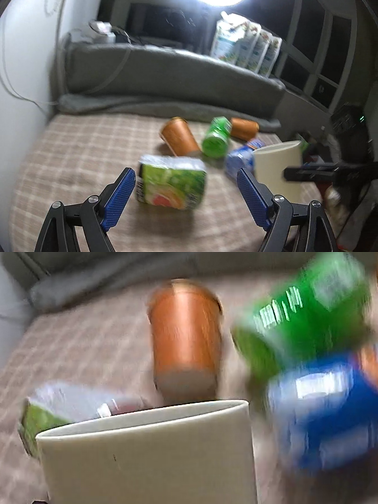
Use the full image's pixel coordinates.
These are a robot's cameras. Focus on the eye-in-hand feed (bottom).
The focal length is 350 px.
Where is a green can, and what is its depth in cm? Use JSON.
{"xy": [306, 311], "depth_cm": 22.5}
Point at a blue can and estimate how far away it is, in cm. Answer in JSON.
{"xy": [363, 407], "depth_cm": 16.4}
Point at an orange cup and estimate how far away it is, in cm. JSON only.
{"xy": [187, 334], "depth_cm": 27.5}
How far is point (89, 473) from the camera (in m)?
0.09
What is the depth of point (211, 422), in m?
0.09
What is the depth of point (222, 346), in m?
0.33
